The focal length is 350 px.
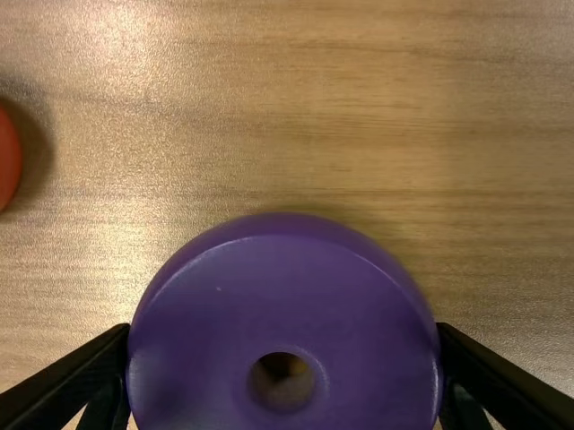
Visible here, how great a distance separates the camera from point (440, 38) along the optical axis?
3.48 inches

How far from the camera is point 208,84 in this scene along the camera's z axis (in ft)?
0.31

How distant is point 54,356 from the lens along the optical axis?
105mm

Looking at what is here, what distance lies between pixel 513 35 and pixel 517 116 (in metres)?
0.02

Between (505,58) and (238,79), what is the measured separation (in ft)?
0.23

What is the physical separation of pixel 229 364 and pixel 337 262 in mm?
34

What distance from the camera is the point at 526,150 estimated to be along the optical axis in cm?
9.0

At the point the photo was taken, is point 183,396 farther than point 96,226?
No

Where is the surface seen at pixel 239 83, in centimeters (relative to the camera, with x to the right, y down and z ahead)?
(-1.1, -3.5, 9.3)

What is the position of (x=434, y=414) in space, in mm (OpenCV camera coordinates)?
(34, 44, 77)

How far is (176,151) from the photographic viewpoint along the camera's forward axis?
9.6 centimetres

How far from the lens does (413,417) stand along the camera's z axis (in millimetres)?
78

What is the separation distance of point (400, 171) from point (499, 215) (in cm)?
2.9

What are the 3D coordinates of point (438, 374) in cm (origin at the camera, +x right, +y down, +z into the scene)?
(3.0, 3.0, 6.6)

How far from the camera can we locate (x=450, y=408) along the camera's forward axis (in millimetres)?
61

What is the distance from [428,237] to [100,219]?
92 millimetres

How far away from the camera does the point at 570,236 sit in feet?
0.30

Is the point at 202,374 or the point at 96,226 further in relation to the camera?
the point at 96,226

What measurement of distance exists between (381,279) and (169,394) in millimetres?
54

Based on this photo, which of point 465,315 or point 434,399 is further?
point 465,315

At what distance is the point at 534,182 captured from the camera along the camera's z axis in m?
0.09
